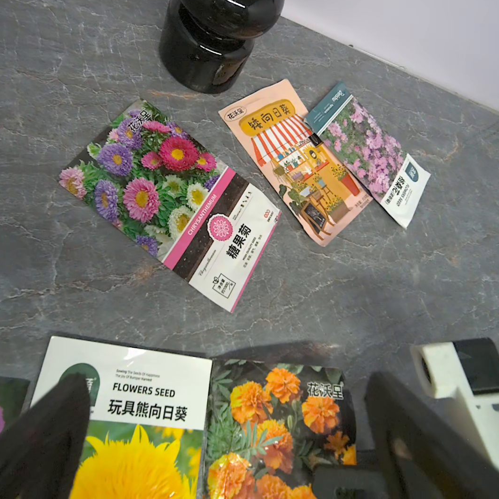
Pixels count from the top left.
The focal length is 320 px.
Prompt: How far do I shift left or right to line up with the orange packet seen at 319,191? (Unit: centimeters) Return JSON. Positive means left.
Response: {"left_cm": -10.7}

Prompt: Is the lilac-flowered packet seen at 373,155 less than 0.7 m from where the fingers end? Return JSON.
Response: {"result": true}

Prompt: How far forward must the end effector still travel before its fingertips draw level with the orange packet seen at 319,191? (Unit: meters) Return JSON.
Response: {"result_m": 0.256}

